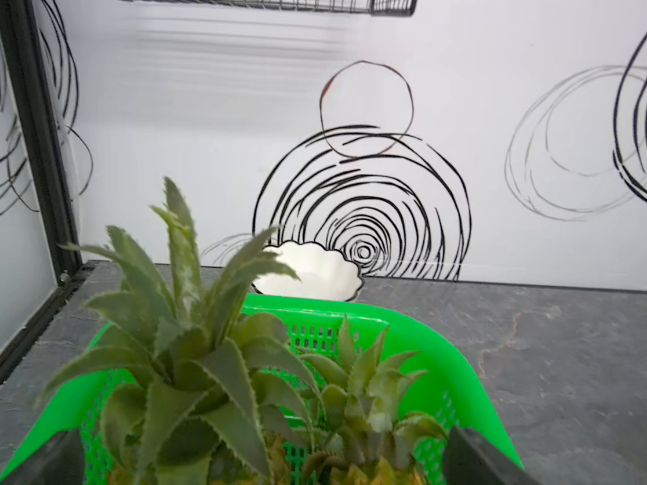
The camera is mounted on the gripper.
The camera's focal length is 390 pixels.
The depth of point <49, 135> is 44.2 cm.
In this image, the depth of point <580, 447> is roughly 37.5 cm.
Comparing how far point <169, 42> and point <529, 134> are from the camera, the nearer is point <169, 42>.
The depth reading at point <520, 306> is 54.8 cm.
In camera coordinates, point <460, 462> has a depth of 9.5 cm.
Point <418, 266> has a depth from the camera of 61.5 cm.
